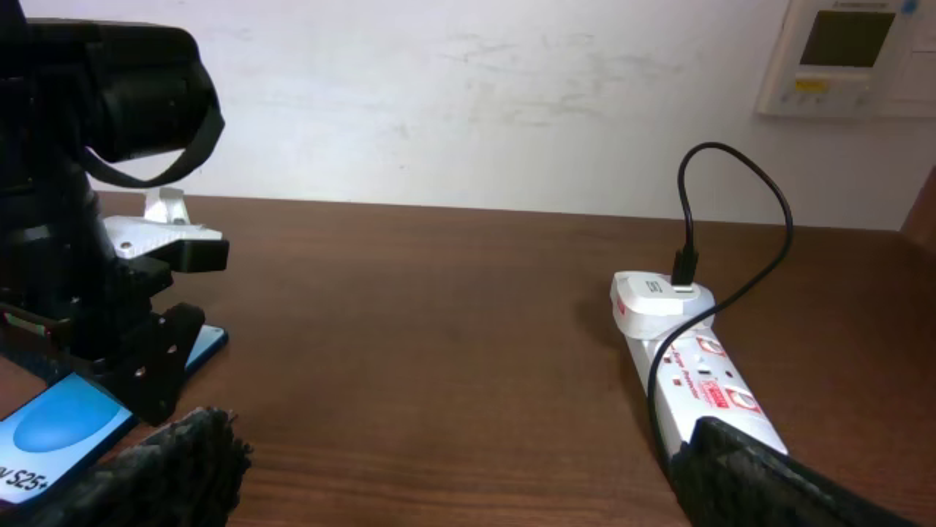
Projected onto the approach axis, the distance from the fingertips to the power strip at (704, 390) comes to 7.0 in.
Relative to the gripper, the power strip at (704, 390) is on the right.
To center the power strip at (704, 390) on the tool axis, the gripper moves 6.2 in right and 5.3 in down.
